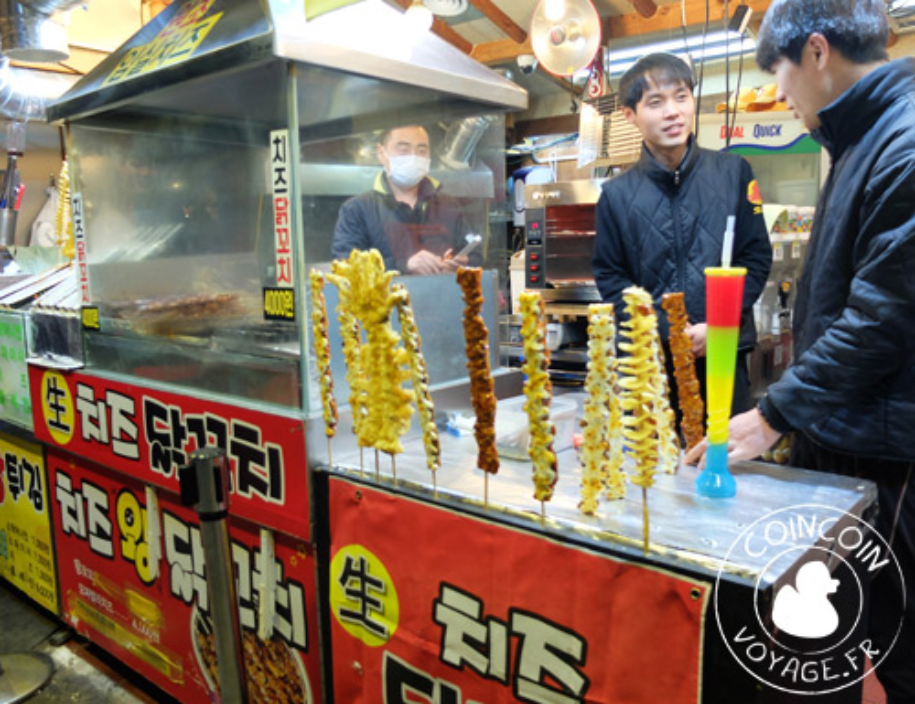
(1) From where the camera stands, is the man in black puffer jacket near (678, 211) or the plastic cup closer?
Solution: The plastic cup.
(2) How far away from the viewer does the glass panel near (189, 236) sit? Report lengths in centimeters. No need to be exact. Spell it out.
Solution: Two hundred fifty-four centimetres.
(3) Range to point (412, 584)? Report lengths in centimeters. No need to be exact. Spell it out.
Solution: One hundred seventy-four centimetres.
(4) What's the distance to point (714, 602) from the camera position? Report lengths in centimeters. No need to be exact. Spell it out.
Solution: One hundred forty-two centimetres.
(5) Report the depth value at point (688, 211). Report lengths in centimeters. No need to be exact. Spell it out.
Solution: Two hundred forty-three centimetres.
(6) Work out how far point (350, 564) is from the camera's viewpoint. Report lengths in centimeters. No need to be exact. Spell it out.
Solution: One hundred eighty-five centimetres.
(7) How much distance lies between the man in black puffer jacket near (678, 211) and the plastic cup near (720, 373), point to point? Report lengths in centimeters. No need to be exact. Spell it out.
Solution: Ninety-five centimetres.
